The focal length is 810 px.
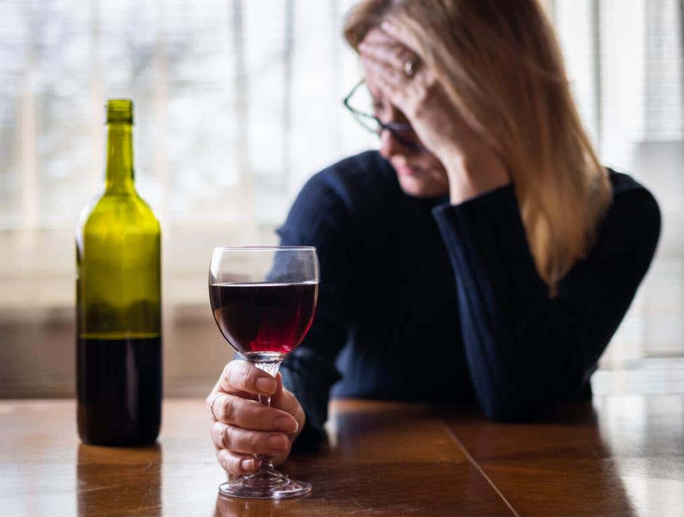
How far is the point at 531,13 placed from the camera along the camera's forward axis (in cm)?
143

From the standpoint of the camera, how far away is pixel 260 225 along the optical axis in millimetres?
2514

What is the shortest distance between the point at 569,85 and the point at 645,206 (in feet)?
0.85

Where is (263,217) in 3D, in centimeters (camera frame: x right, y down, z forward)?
(-25, -13, 252)

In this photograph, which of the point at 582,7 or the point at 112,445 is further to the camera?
the point at 582,7

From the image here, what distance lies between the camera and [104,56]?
8.13 ft

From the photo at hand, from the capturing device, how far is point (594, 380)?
8.82 ft

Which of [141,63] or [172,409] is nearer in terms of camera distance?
[172,409]

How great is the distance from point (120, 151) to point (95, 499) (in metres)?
0.43

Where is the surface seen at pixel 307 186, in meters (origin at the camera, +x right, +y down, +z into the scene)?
(-0.06, -0.13, 1.48)

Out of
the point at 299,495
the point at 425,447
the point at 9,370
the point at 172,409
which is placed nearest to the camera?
the point at 299,495

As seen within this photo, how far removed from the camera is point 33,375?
8.18 ft

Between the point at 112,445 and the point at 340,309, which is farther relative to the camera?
the point at 340,309

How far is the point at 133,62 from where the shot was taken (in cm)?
249

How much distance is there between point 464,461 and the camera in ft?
2.91

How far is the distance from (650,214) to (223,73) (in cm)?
149

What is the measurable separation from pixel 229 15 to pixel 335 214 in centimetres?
127

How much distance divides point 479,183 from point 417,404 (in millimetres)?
373

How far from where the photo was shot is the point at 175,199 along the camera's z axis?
2.49 metres

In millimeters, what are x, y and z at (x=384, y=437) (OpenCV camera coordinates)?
(54, 228, 1026)

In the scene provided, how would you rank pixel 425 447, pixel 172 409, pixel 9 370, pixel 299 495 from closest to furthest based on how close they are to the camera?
pixel 299 495 < pixel 425 447 < pixel 172 409 < pixel 9 370

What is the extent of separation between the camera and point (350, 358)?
150 cm

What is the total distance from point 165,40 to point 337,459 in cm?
189
